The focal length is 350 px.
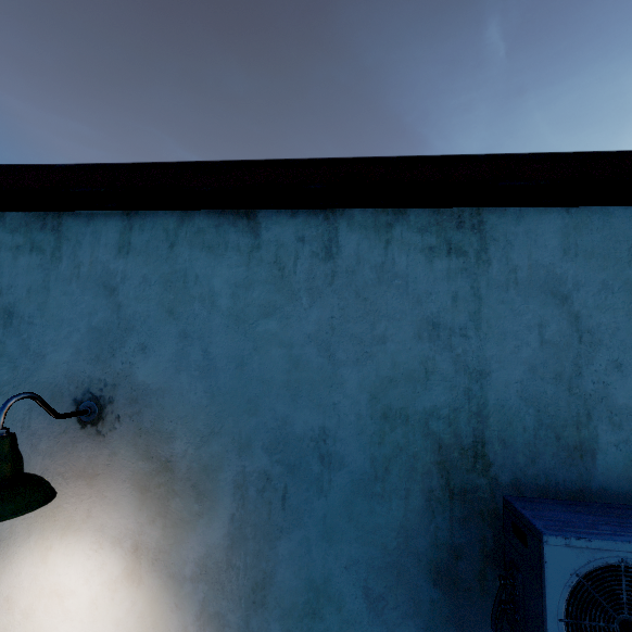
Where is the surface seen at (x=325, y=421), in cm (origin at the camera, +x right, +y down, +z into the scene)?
(5, 56, 183)

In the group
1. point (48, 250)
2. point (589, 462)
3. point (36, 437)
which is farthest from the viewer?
point (48, 250)

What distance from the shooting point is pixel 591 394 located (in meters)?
1.70

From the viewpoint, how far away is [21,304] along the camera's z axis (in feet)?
7.01

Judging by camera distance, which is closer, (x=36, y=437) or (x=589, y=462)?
(x=589, y=462)

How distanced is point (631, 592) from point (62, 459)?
2710mm

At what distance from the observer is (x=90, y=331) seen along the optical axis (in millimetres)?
2060

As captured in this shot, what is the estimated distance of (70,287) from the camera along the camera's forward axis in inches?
83.2

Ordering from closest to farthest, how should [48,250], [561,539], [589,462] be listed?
[561,539] < [589,462] < [48,250]

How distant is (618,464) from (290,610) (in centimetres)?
175

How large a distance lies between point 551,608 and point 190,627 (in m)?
1.66

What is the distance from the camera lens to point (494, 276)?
182cm

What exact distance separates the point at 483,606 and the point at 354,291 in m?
1.63

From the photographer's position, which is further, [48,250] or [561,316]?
[48,250]

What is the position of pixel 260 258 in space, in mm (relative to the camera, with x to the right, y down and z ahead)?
(-319, -328, 1991)

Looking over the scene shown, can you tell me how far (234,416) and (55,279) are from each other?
1385 millimetres

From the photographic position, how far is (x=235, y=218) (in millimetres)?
2039

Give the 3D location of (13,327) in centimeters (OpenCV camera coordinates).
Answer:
(-182, 7, 212)

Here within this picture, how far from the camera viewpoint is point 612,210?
70.5 inches

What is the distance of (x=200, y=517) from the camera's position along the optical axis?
1.85 m

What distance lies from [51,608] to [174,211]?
226 cm

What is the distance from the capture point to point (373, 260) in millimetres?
1912

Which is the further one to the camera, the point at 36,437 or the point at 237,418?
the point at 36,437
